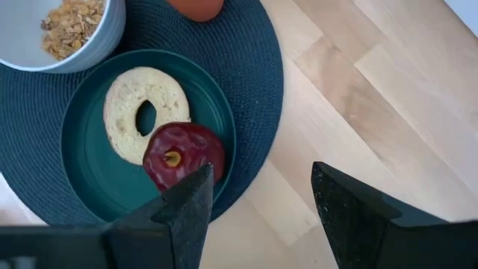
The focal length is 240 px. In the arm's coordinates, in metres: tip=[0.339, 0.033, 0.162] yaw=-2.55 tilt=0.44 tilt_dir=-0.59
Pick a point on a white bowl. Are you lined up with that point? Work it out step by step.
White bowl: at (24, 55)
Going straight down, the gripper lands at: (274, 157)
Gap right in the picture ≈ -0.275 m
Gap up in the picture ≈ 0.112 m
Picture right, in the arm's axes = (cos(yaw), sin(yaw)) = (cos(-2.55), sin(-2.55)) = (-0.830, -0.558)
Picture up, in the arm's axes = (-sin(yaw), cos(yaw)) = (0.558, -0.830)
Move = gap right × picture right + gap up × picture up = -0.275 × (-0.830, -0.558) + 0.112 × (0.558, -0.830) = (0.291, 0.060) m
Target = tip + move = (0.339, 0.033) + (0.291, 0.060) = (0.630, 0.093) m
Length of the move = √(0.291² + 0.060²) = 0.297 m
Lined up (within 0.02 m)? 0.297 ≥ 0.02, so no
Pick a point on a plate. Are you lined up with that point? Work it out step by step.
Plate: at (112, 184)
Going straight down, the gripper lands at: (274, 157)
Gap right in the picture ≈ -0.187 m
Gap up in the picture ≈ -0.033 m
Picture right, in the arm's axes = (cos(yaw), sin(yaw)) = (cos(-2.55), sin(-2.55)) = (-0.830, -0.558)
Picture up, in the arm's axes = (-sin(yaw), cos(yaw)) = (0.558, -0.830)
Move = gap right × picture right + gap up × picture up = -0.187 × (-0.830, -0.558) + (-0.033) × (0.558, -0.830) = (0.137, 0.132) m
Target = tip + move = (0.339, 0.033) + (0.137, 0.132) = (0.476, 0.165) m
Length of the move = √(0.137² + 0.132²) = 0.190 m
Lined up (within 0.02 m)? 0.190 ≥ 0.02, so no
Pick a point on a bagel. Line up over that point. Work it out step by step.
Bagel: at (143, 84)
Going straight down, the gripper lands at: (274, 157)
Gap right in the picture ≈ -0.144 m
Gap up in the picture ≈ 0.081 m
Picture right, in the arm's axes = (cos(yaw), sin(yaw)) = (cos(-2.55), sin(-2.55)) = (-0.830, -0.558)
Picture up, in the arm's axes = (-sin(yaw), cos(yaw)) = (0.558, -0.830)
Move = gap right × picture right + gap up × picture up = -0.144 × (-0.830, -0.558) + 0.081 × (0.558, -0.830) = (0.165, 0.013) m
Target = tip + move = (0.339, 0.033) + (0.165, 0.013) = (0.504, 0.046) m
Length of the move = √(0.165² + 0.013²) = 0.166 m
Lined up before moving (within 0.02 m)? 0.166 ≥ 0.02, so no
